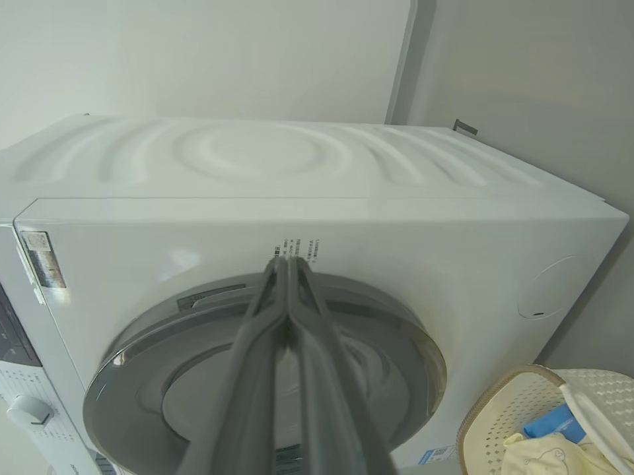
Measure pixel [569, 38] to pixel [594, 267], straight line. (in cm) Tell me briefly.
Straight-line distance, pixel [569, 38] to pixel [594, 267]: 36.7 cm.
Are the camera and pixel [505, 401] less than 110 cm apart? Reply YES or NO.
YES.
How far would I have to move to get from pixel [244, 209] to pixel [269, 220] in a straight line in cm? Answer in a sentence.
The straight-line distance between pixel [244, 209] and pixel [269, 220] is 3.0 cm.
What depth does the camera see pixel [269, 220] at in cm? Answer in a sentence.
The estimated depth of pixel [269, 220] from the camera is 32.5 cm.
